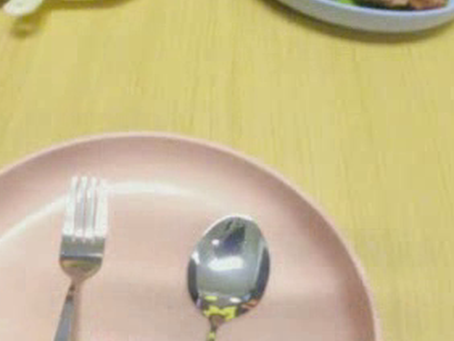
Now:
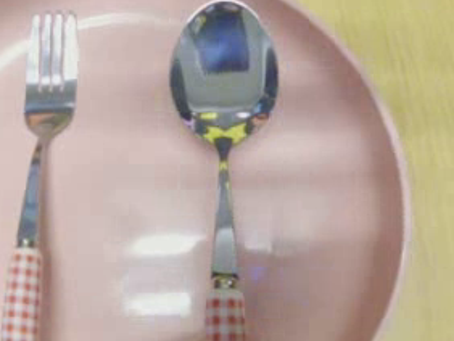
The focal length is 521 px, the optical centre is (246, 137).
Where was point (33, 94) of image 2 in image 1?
[67, 243]
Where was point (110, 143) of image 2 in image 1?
[136, 296]
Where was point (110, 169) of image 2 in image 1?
[128, 315]
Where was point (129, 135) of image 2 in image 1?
[153, 291]
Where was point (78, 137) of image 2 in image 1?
[103, 284]
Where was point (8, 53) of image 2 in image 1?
[54, 204]
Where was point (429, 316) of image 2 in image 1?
out of view
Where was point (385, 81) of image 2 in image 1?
[377, 262]
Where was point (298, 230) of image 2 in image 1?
out of view
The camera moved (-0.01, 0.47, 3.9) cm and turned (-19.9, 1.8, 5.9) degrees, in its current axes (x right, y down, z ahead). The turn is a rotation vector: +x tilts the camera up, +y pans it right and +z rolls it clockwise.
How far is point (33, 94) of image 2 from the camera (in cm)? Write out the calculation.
In image 1: (67, 243)
Lens distortion: too large to triangulate
Estimated depth ≈ 19.0 cm
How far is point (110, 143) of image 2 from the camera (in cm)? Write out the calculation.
In image 1: (136, 296)
Lens distortion: too large to triangulate
Estimated depth ≈ 18.9 cm
